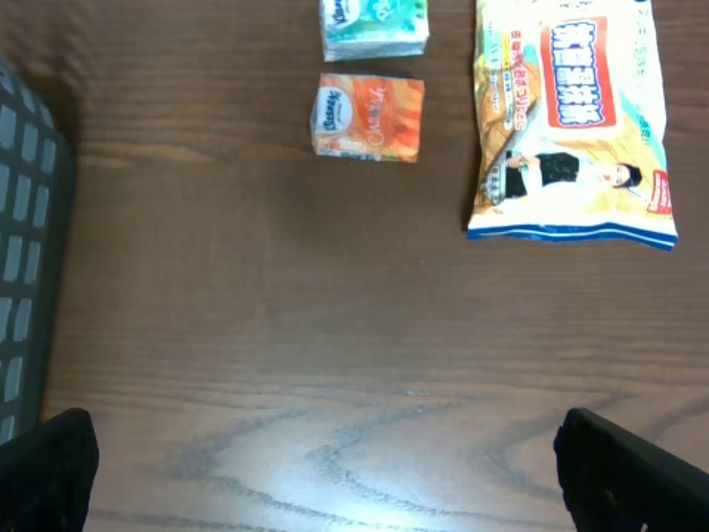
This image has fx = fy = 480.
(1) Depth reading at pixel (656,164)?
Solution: I'd estimate 0.315 m.
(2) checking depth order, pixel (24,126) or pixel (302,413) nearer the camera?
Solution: That's pixel (24,126).
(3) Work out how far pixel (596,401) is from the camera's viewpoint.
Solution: I'd say 0.337 m.
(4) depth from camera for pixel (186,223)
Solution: It's 0.345 m away.
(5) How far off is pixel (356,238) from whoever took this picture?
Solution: Close to 0.346 m.
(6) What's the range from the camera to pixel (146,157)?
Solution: The depth is 0.350 m.
